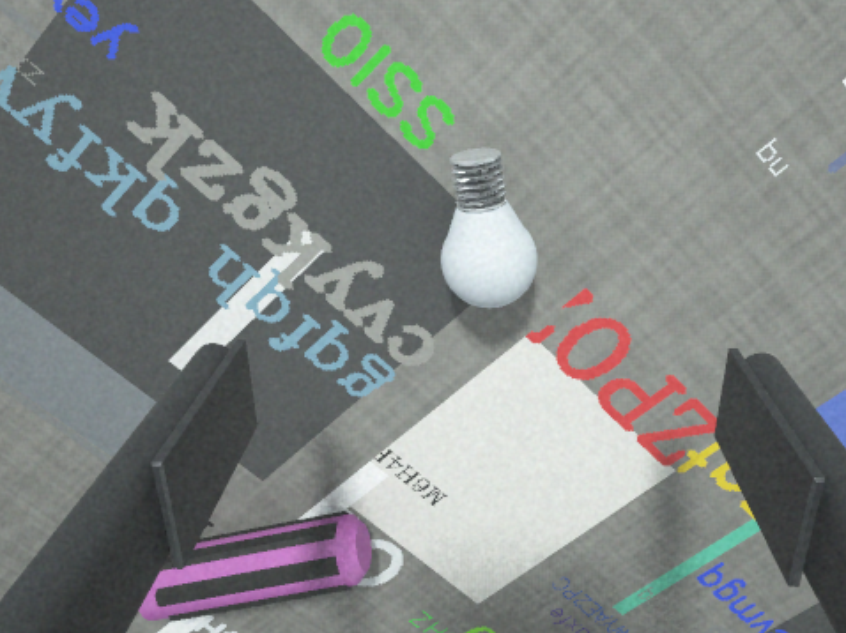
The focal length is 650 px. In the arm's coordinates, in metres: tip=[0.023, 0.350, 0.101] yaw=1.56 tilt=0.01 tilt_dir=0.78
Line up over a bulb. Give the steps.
Bulb: pixel (485, 236)
Where the gripper would land: (483, 306)
Offset right in the picture ≈ 0.001 m
Offset up in the picture ≈ 0.018 m
Picture right, in the arm's axes = (cos(yaw), sin(yaw)) = (cos(1.56), sin(1.56)) = (0.011, 1.000)
Picture up, in the arm's axes = (-sin(yaw), cos(yaw)) = (-1.000, 0.011)
Move = offset right × picture right + offset up × picture up = 0.001 × (0.011, 1.000) + 0.018 × (-1.000, 0.011) = (-0.018, 0.001) m
New position = tip + move = (0.023, 0.350) + (-0.018, 0.001) = (0.005, 0.351) m
Length of the move = √((-0.018)² + 0.001²) = 0.018 m
Already lined up (within 0.02 m)? 0.018 < 0.02, so yes
